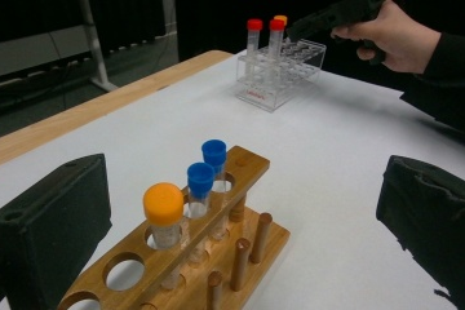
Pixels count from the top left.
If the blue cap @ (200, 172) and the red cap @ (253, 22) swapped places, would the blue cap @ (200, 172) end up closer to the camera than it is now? no
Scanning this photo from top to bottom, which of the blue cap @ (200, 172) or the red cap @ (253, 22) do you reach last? the blue cap
